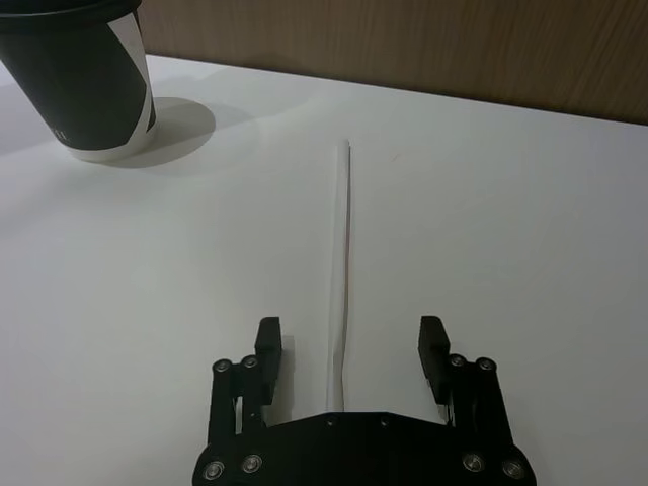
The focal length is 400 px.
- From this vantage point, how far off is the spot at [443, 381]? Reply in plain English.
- The camera sees the spot at [443, 381] at a depth of 14.8 centimetres.
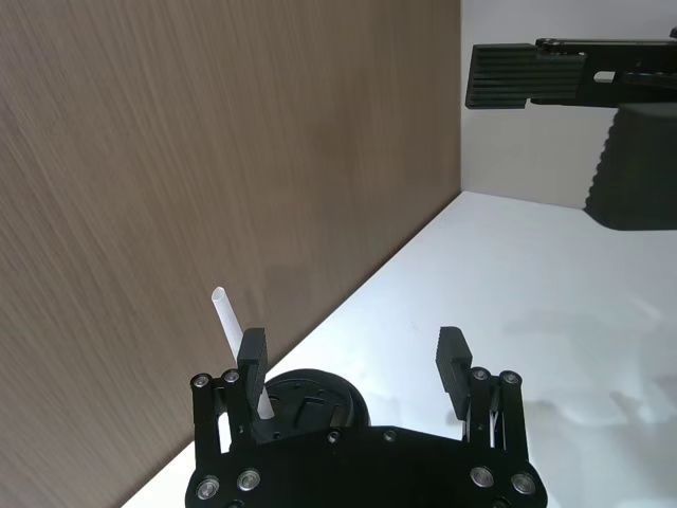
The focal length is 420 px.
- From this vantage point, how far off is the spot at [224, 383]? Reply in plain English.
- The camera sees the spot at [224, 383] at a depth of 15.8 centimetres.
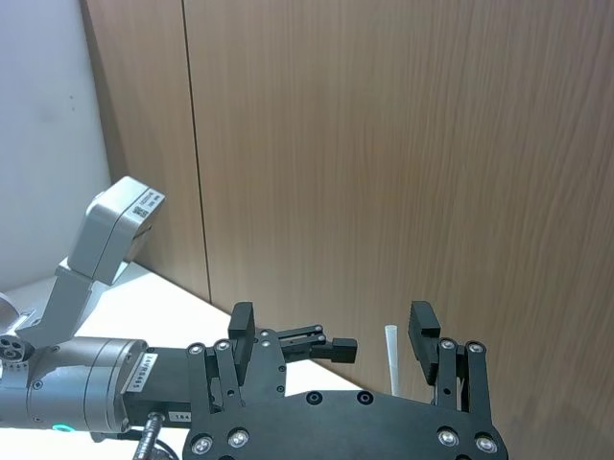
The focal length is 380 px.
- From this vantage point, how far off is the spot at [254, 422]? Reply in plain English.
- The camera sees the spot at [254, 422] at a depth of 10.8 centimetres.
